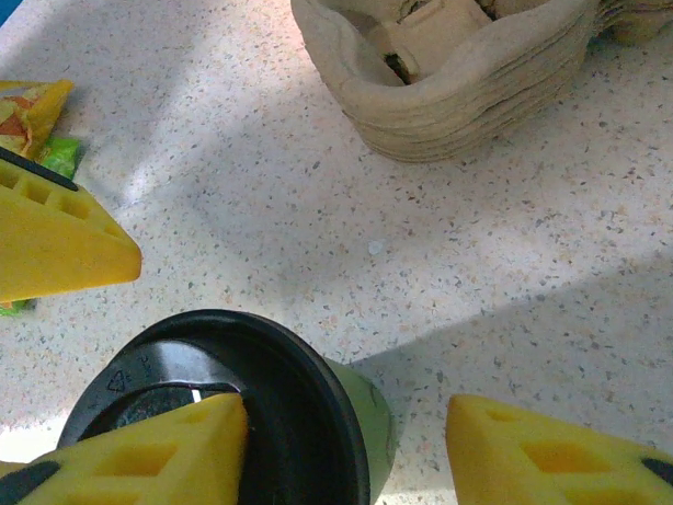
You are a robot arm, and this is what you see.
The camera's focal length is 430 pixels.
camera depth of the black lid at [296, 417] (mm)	98
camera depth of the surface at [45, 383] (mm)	277
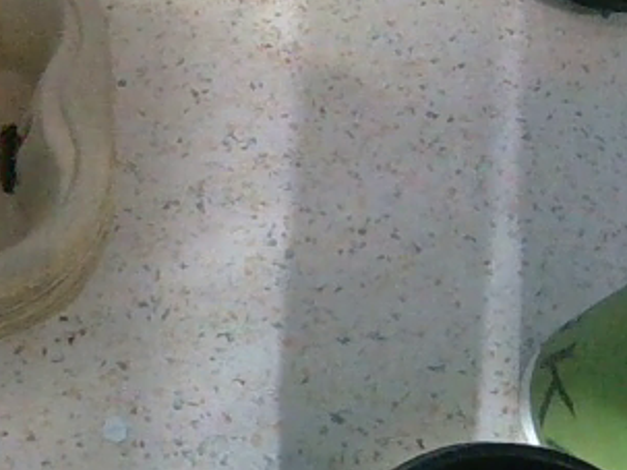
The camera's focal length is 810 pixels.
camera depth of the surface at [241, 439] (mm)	268
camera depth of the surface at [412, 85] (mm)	324
